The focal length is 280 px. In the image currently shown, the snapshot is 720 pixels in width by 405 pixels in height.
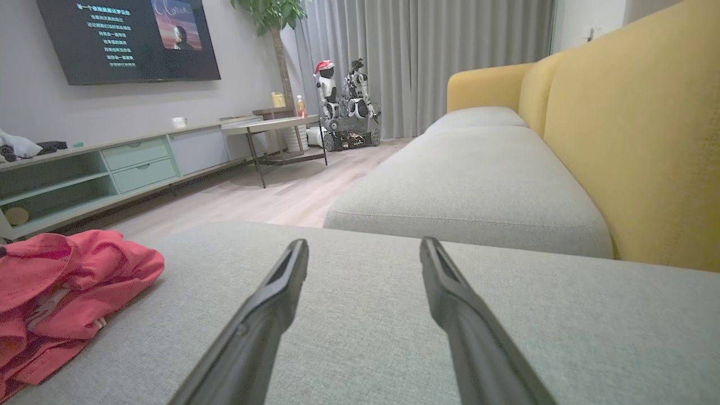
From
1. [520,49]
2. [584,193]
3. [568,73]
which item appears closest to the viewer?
[584,193]

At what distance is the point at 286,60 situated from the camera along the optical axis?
3395 mm

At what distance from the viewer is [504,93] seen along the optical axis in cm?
228.4

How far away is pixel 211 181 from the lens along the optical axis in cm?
255.0

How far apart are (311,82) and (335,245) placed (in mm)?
4038

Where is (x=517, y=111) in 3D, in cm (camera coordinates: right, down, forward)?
(129.4, -94.4, 226.0)

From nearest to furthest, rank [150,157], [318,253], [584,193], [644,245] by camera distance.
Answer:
[318,253], [644,245], [584,193], [150,157]

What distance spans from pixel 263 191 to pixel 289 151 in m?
1.62

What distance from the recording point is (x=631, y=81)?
1.520ft

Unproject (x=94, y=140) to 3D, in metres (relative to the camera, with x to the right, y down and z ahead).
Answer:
(-1.840, -0.589, 1.847)

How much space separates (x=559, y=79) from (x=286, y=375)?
4.287 ft

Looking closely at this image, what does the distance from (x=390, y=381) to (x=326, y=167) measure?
2484 millimetres

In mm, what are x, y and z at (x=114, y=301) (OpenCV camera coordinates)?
(-265, 82, 290)

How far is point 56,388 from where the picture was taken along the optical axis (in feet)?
0.71

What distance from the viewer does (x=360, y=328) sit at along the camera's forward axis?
0.23 metres

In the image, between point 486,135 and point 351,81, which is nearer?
point 486,135

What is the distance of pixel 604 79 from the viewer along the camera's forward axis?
1.914ft

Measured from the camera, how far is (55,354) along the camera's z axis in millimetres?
234

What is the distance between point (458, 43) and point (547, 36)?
854mm

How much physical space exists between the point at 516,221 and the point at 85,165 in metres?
2.35

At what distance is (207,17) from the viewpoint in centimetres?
249.3

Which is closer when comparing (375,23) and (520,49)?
(520,49)
